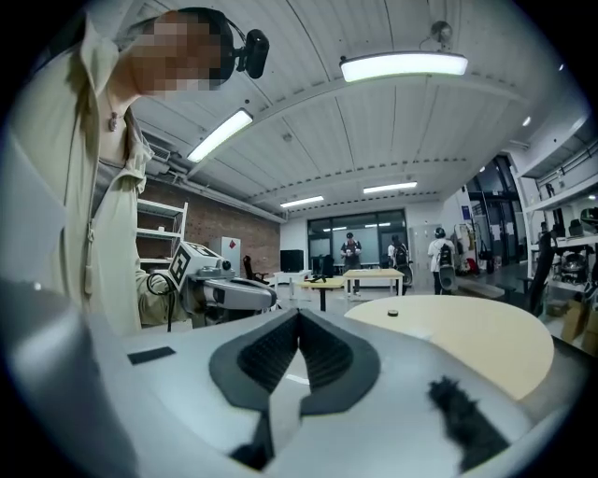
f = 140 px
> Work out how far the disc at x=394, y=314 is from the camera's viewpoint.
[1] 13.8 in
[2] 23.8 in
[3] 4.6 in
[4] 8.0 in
2
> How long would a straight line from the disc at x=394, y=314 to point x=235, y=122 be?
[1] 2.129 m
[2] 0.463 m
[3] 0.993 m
1
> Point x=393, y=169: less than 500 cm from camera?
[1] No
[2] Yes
2
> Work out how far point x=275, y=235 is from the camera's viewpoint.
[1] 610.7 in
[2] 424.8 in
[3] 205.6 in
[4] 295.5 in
3
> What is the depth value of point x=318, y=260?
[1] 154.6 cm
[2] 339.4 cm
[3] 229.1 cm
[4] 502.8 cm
4
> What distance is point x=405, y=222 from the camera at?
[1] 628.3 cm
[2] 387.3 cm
2
